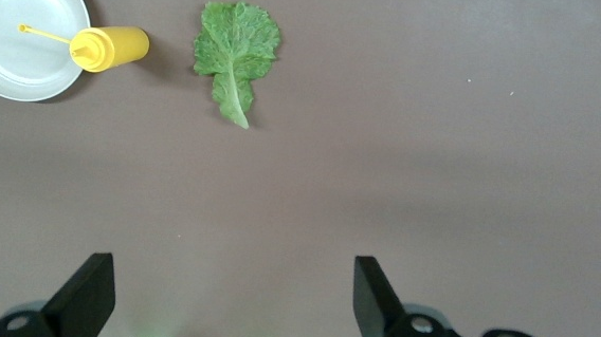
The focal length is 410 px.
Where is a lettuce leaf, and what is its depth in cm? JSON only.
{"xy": [237, 40], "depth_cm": 56.1}
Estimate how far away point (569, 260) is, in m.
0.63
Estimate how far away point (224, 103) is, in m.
0.57
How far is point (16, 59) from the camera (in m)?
0.58
